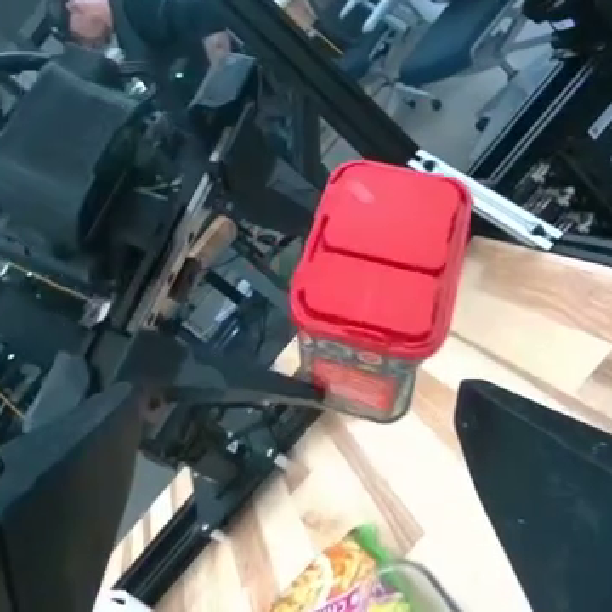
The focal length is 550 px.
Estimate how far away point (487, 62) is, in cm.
211.9
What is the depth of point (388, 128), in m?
0.53
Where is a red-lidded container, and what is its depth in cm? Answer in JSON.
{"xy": [376, 279], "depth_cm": 16.7}
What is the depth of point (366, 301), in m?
0.16
